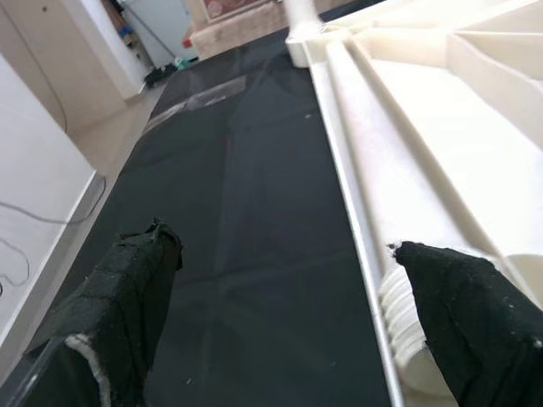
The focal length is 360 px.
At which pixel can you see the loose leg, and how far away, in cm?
(402, 308), 12.5 cm

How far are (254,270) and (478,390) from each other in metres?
0.162

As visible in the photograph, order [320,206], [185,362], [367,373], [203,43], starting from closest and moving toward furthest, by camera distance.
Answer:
[367,373]
[185,362]
[320,206]
[203,43]

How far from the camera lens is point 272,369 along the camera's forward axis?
0.564 ft

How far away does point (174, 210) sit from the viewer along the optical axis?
0.310m

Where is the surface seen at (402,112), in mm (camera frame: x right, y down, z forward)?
(89, -62, 248)

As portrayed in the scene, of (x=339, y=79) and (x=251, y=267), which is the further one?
(x=339, y=79)

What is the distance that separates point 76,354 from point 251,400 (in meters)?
0.126

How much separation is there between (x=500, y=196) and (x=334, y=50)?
0.261 m

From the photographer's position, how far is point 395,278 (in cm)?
13.8

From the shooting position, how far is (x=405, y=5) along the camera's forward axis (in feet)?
1.339

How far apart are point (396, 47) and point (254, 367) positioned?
331 millimetres

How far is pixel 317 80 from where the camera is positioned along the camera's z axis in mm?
372

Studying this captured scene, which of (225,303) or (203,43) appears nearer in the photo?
(225,303)

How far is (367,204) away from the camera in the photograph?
19.9 cm

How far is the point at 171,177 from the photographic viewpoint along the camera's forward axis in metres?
0.356

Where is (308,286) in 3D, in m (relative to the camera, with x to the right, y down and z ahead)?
(0.021, 0.046, 0.200)

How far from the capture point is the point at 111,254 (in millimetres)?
79
